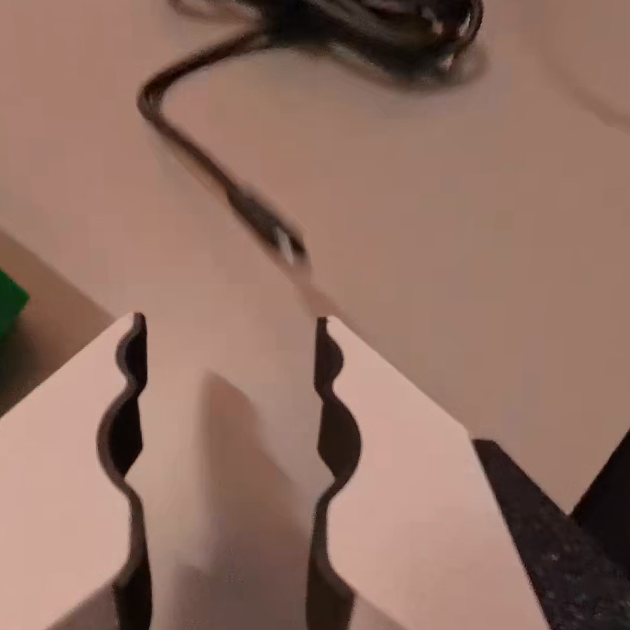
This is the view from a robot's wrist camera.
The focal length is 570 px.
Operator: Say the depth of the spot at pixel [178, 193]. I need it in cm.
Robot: 20.7 cm.
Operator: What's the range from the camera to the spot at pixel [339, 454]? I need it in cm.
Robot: 10.5 cm.
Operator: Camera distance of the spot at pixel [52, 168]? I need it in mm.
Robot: 210 mm.
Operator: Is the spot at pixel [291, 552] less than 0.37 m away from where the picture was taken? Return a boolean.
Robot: True
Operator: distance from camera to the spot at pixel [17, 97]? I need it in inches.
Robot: 8.6 in.
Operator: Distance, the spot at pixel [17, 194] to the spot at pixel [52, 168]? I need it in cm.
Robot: 1.6 cm.
